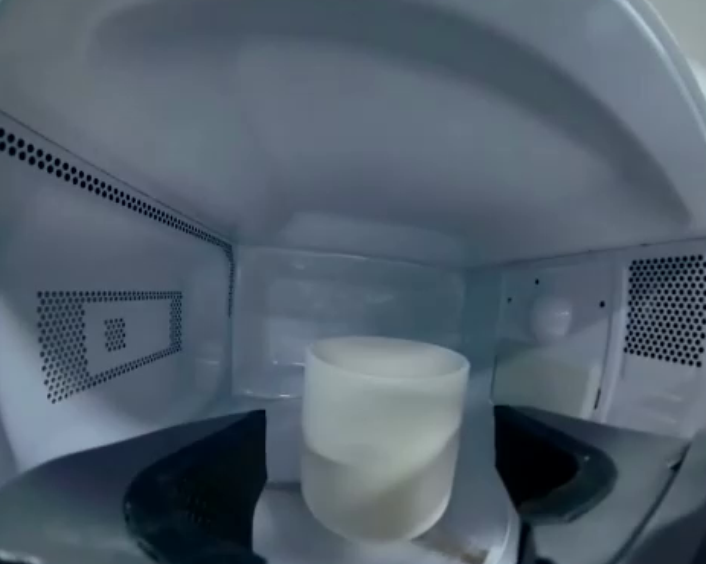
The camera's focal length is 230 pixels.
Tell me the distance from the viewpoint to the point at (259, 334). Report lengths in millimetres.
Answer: 263 millimetres.
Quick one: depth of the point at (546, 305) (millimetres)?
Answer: 147 millimetres.
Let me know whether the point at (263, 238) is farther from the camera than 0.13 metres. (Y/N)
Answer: Y.
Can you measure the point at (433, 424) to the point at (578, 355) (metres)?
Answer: 0.129 metres.
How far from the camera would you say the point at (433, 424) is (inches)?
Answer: 3.1 inches.
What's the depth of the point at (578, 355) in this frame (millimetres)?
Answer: 110 millimetres.
